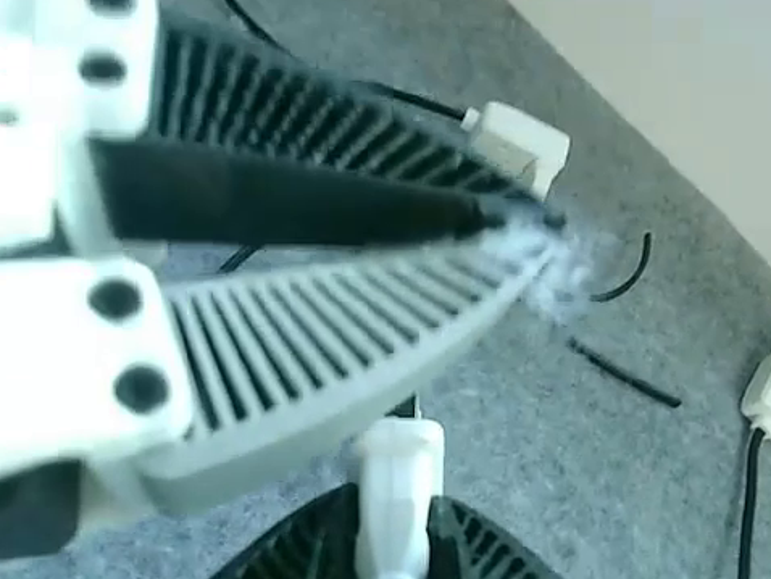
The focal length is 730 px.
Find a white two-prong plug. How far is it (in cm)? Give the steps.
Position in the image: (391, 484)
Edges: (355, 561), (428, 562)
Size in pixels = √((428 - 355)² + (562 - 561)²) = 73 px
Actual size ≈ 1.1 cm
Depth = focal length × actual size / size in pixels = 730 × 1.1 / 73 = 11.0 cm
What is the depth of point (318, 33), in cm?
40.1
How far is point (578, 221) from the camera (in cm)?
43.3
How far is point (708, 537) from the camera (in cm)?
35.7
